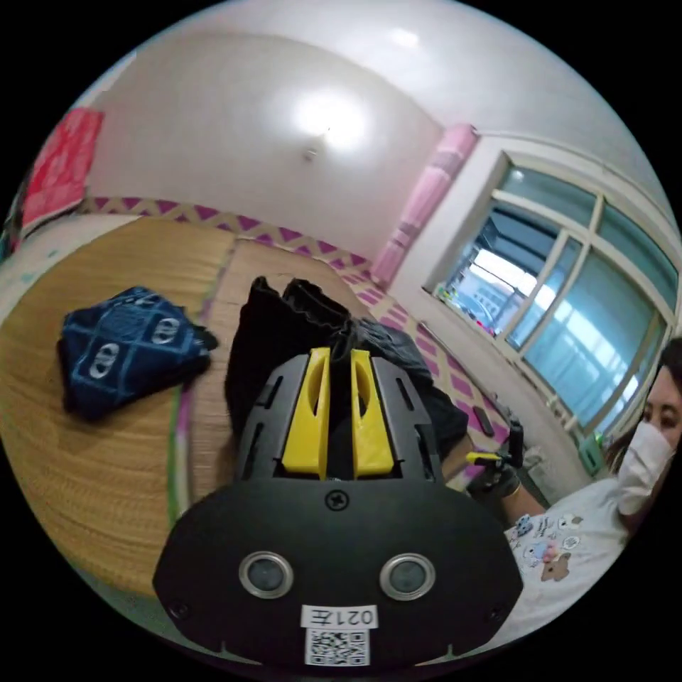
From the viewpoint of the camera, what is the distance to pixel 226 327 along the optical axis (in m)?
0.581

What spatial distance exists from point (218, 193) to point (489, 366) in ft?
8.217

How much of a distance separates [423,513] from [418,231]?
2.179 metres

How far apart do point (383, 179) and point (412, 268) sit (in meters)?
0.933

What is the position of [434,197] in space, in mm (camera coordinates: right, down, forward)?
(856, -1445, 1494)

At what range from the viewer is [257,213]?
4.621 ft

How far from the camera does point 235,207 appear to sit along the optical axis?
129.3 cm

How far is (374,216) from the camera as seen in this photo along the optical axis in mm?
1746

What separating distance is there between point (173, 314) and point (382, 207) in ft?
6.650

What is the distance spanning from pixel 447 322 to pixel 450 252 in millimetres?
662

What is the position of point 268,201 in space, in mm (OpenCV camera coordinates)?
(-656, -1251, 1370)

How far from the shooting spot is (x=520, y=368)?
1.111m

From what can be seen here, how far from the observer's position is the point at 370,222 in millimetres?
1788

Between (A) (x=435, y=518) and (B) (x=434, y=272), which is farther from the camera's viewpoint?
(B) (x=434, y=272)

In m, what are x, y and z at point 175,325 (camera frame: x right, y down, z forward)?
(-0.368, -0.050, 0.344)

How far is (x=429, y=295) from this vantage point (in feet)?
5.474

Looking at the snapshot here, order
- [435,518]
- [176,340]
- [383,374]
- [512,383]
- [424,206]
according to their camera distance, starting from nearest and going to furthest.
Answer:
[435,518] → [383,374] → [176,340] → [512,383] → [424,206]

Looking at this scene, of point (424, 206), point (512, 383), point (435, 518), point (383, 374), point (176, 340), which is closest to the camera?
point (435, 518)

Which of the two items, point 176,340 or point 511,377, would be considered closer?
point 176,340

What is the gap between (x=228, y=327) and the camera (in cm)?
58.5

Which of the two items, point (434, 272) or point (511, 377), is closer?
point (511, 377)

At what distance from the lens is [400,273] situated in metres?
1.926

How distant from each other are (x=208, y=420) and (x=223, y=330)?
314 mm
